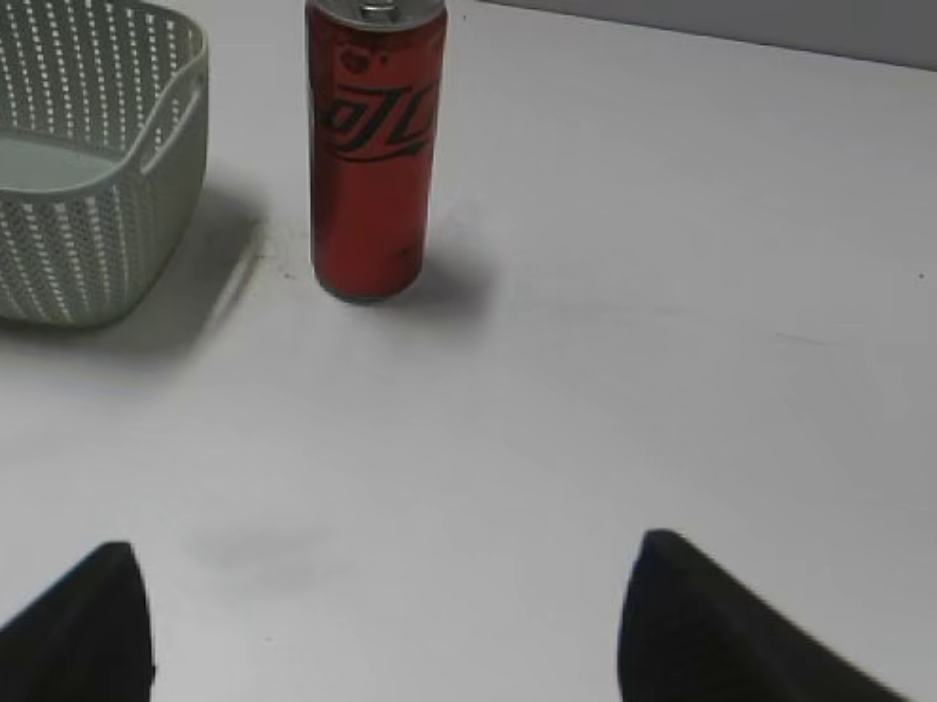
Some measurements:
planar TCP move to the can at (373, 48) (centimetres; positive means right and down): +0, -6
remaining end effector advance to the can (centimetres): 27
